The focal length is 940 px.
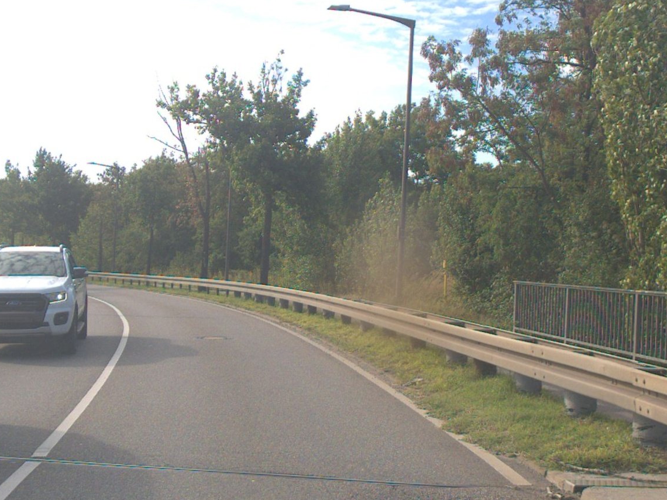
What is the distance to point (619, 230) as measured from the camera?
17.6 meters

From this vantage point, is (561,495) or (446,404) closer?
(561,495)

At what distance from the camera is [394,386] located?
38.1 ft

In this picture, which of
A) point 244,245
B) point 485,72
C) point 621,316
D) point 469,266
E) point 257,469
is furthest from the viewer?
point 244,245

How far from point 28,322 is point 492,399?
8.74 m

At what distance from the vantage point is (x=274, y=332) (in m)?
20.4

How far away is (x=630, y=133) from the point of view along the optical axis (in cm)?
1404

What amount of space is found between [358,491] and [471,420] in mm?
2523

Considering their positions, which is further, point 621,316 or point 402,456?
point 621,316

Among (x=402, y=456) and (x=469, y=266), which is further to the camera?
(x=469, y=266)

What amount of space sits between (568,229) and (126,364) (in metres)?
9.63

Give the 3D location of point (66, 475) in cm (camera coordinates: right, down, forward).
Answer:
(-195, 157, 679)

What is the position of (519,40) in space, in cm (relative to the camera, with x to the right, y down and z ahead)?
(350, -377, 1798)

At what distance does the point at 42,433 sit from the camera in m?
8.64

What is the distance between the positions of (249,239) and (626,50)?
59.5 metres

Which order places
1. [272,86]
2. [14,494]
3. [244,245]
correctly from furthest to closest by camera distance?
[244,245] → [272,86] → [14,494]

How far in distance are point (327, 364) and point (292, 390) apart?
2.66m

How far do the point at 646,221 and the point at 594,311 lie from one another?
1.54 m

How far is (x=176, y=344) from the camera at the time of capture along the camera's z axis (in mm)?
17712

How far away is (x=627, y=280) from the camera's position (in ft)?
47.4

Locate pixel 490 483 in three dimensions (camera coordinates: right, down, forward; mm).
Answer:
(1098, 1558, 6661)

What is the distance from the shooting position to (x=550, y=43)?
19.0 m

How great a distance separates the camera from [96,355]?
51.5 feet
